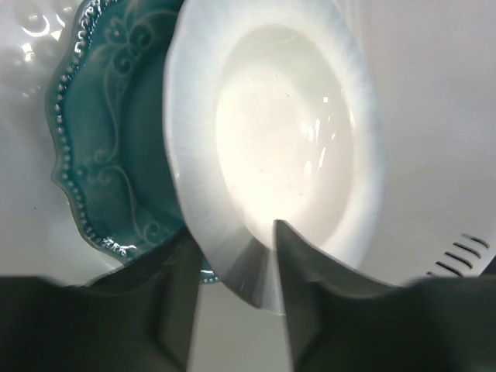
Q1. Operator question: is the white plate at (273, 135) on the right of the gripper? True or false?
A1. true

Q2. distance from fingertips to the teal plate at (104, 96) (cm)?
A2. About 9.2 cm.

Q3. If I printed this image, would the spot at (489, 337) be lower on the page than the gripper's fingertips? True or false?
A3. True.

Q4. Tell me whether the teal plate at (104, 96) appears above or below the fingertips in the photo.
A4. Above.

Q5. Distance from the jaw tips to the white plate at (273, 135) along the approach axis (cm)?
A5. Approx. 6.3 cm.

